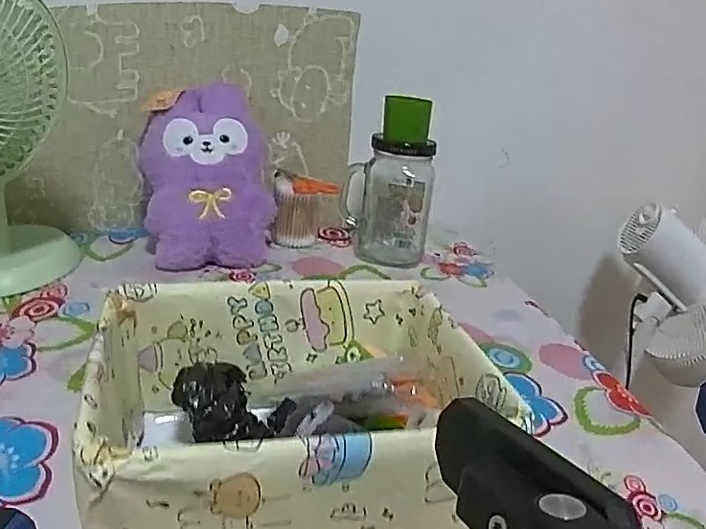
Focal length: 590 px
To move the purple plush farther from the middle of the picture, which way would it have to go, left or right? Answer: Left
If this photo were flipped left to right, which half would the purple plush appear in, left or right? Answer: Right
